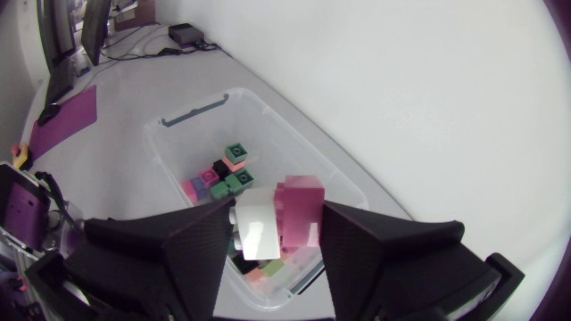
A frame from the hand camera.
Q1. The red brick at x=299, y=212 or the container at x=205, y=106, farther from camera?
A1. The container is farther.

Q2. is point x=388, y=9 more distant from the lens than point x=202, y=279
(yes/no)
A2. yes

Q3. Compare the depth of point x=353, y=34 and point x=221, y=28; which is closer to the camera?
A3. That would be point x=353, y=34.

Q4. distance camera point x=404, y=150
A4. 42 cm from the camera.

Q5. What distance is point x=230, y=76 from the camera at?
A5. I'd estimate 67 cm.

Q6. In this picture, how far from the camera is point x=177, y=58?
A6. Roughly 70 cm from the viewpoint.

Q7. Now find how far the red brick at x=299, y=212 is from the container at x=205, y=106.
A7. Around 26 cm.

